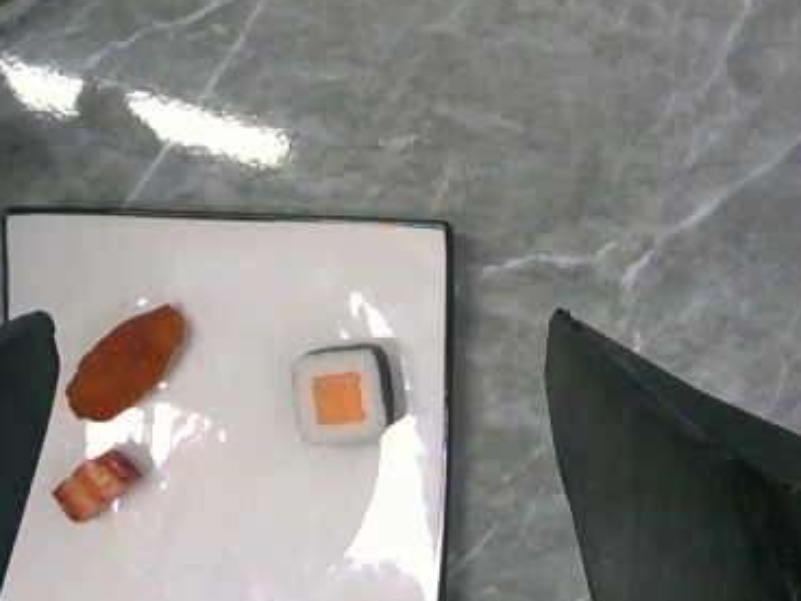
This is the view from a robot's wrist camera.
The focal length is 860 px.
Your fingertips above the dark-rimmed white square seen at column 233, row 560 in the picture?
Yes
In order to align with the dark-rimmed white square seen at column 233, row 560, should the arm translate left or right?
Left
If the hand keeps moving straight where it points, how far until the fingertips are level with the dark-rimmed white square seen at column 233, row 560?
About 5.4 cm
